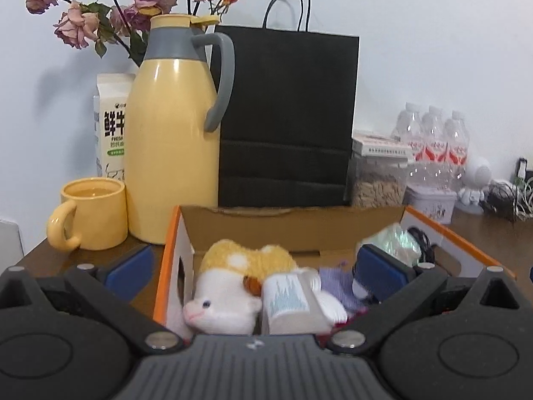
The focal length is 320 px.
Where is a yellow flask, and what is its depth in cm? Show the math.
Location: (173, 148)
Endpoints: (124, 122), (219, 134)
Size in the image = sqrt((219 - 124)^2 + (134 - 122)^2) = 96 px
Real size: about 12.9 cm
Depth = focal length * real size / size in the image = 320 * 12.9 / 96 = 43.0 cm
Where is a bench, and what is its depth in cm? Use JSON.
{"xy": [514, 238], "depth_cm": 47.6}
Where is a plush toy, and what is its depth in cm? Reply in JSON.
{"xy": [233, 285], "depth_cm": 26.4}
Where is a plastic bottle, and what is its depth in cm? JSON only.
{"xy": [292, 302], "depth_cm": 21.7}
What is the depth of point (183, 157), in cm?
40.0
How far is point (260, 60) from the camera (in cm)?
51.9
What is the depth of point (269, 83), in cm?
52.5
